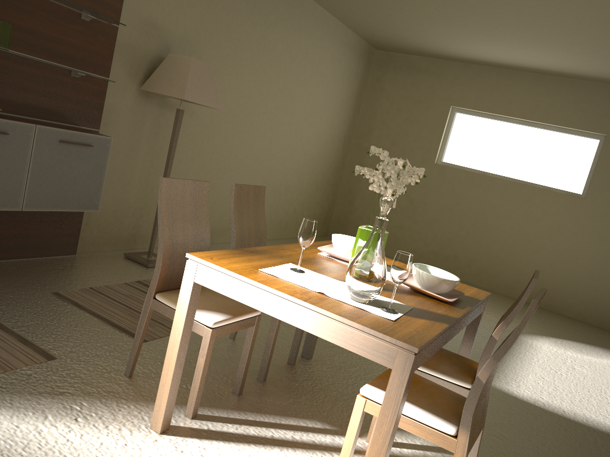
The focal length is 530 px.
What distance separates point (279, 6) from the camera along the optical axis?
575 cm

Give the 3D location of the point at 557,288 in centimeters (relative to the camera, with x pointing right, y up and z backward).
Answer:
(334, -79, -697)

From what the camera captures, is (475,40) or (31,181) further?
(475,40)

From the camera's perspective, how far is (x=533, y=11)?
480cm

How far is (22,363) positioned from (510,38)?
18.4ft

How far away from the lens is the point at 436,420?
6.38ft

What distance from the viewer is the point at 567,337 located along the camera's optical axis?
19.0 feet

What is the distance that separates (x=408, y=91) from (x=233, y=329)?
6.23 meters

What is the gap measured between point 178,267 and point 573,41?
4.80 metres

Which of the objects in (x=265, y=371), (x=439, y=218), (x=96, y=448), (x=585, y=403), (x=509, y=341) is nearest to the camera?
(x=509, y=341)

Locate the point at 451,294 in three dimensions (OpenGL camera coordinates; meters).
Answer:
(0.71, -0.32, -2.57)

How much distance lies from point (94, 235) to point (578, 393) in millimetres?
4108

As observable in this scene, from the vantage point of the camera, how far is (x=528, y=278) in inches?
281

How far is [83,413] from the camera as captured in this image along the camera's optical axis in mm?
2251

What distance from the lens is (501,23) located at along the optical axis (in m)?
5.36

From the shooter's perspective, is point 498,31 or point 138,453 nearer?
point 138,453

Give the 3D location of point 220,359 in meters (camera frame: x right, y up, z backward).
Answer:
(-0.50, -0.77, -3.10)

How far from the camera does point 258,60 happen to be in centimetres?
571

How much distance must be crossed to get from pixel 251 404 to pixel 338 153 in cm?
576

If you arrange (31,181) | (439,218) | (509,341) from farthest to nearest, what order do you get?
(439,218) → (31,181) → (509,341)

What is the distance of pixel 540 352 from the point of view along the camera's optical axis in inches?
195

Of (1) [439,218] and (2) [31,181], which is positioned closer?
(2) [31,181]

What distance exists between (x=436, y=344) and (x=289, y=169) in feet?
16.9
